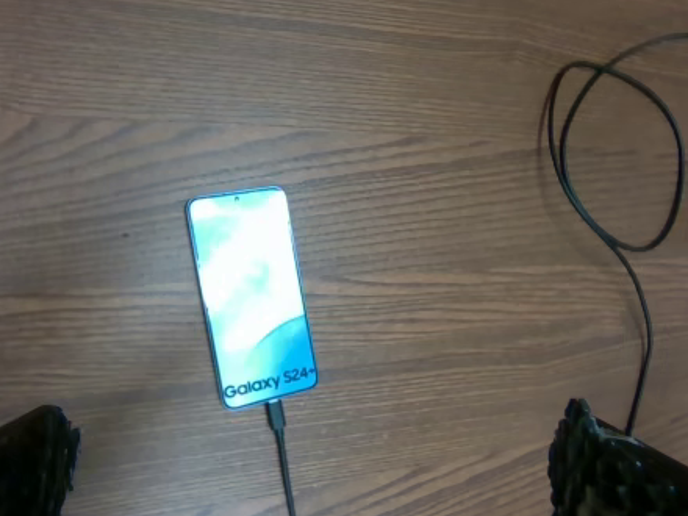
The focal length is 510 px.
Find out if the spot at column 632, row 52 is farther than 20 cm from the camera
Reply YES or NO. YES
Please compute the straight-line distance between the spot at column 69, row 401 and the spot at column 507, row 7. approx 51.5 cm
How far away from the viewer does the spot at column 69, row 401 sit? That's 33.3 cm.
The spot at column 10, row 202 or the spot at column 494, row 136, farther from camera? The spot at column 494, row 136 is further away.
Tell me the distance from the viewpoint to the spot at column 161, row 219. Close to 36.4 cm.
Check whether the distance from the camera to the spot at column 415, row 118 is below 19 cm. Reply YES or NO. NO
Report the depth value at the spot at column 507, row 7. About 50.2 cm.
